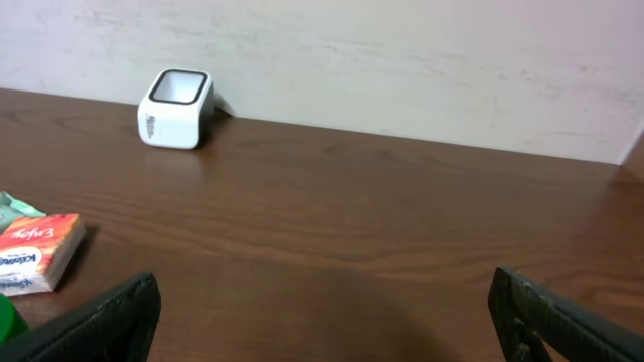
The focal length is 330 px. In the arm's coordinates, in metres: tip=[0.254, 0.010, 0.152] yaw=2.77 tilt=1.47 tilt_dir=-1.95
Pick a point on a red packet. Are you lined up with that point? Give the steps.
Red packet: pixel (41, 239)
Where the gripper would land if lowered vertically: below the picture
Error right in the picture ≈ -0.222 m
Error up in the picture ≈ 0.141 m
Picture right, in the arm's axes = (cos(yaw), sin(yaw)) = (cos(2.77), sin(2.77)) = (-0.932, 0.363)
Picture up, in the arm's axes = (-sin(yaw), cos(yaw)) = (-0.363, -0.932)
Move = error right · picture right + error up · picture up = -0.222 · (-0.932, 0.363) + 0.141 · (-0.363, -0.932) = (0.156, -0.212) m
Goal = tip + move = (0.254, 0.010) + (0.156, -0.212) = (0.410, -0.202) m
Length of the move = √(0.156² + (-0.212)²) = 0.263 m
Lined up (within 0.02 m)? 0.263 ≥ 0.02, so no
